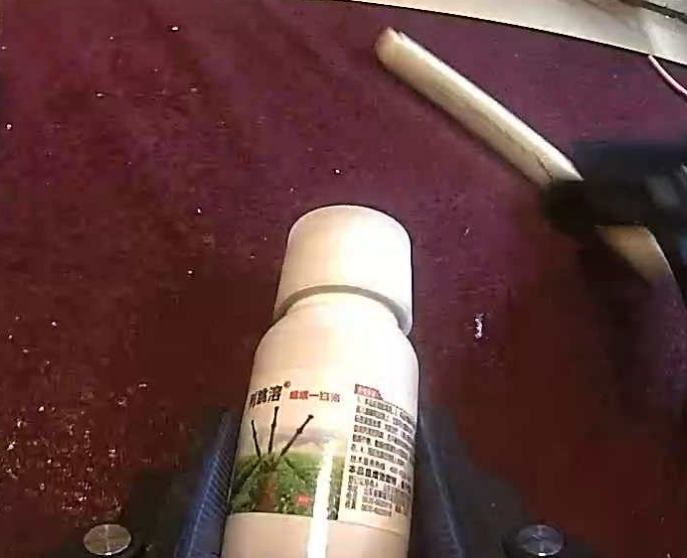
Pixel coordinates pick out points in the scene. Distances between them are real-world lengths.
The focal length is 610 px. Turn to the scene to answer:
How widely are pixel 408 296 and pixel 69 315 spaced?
0.075m

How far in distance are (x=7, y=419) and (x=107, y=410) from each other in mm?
22

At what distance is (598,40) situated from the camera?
26.1 cm

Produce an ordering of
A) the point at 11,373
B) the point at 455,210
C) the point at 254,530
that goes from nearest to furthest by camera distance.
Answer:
the point at 254,530, the point at 11,373, the point at 455,210

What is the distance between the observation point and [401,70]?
7.84 inches

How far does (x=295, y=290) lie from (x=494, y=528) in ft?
0.198

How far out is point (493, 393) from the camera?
151mm

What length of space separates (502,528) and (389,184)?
0.112 meters

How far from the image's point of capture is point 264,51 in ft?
0.617

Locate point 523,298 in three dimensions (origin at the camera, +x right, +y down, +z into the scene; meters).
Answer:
(0.051, 0.006, 0.169)

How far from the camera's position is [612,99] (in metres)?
0.239

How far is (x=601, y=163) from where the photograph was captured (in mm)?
176

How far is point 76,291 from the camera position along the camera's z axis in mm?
131

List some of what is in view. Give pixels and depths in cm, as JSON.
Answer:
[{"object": "bottle", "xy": [329, 393], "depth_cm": 10.4}]

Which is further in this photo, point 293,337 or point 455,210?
point 455,210

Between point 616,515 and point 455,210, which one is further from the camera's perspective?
point 455,210

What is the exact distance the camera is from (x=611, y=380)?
164 millimetres

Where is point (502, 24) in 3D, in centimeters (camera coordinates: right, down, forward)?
(6.9, -10.9, 24.1)
